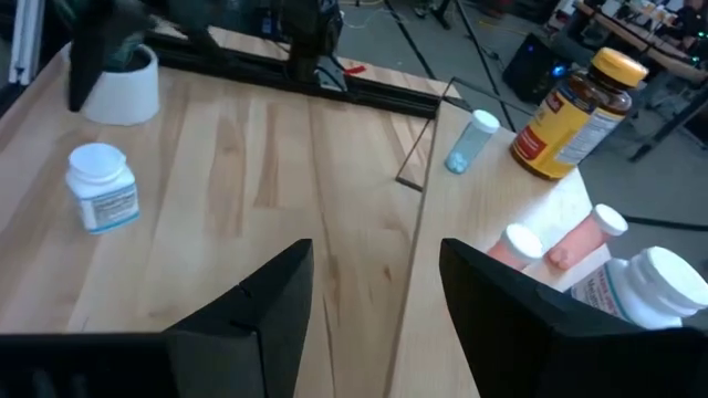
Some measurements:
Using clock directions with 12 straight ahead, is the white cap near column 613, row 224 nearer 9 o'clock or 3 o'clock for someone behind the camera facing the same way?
3 o'clock

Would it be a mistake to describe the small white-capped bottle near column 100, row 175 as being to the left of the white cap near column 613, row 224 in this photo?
No

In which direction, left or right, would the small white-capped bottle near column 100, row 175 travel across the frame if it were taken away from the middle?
Left

